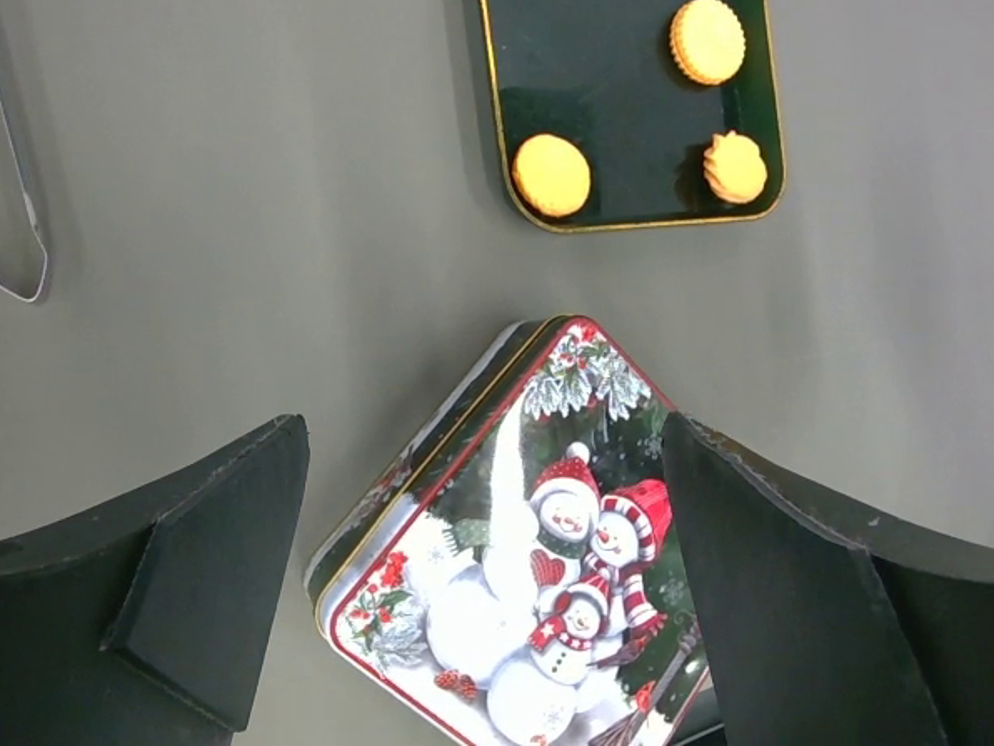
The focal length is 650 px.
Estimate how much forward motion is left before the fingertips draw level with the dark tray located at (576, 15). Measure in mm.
278 mm forward.
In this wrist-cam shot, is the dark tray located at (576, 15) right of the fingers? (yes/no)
Yes.
